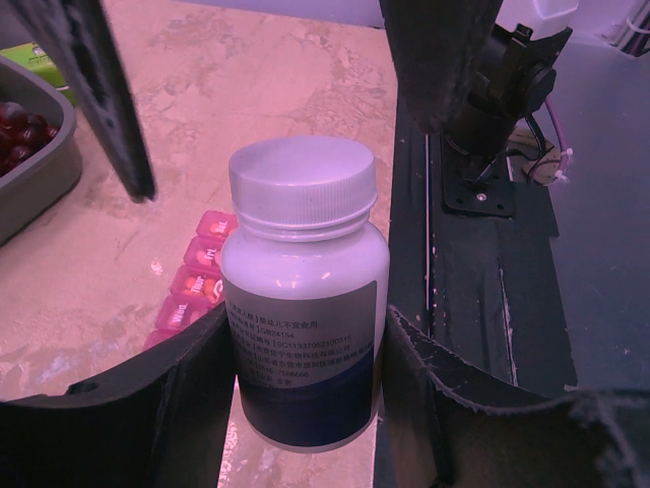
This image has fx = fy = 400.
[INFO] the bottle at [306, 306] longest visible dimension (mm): 96
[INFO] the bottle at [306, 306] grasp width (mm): 45
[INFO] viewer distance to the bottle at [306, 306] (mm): 99
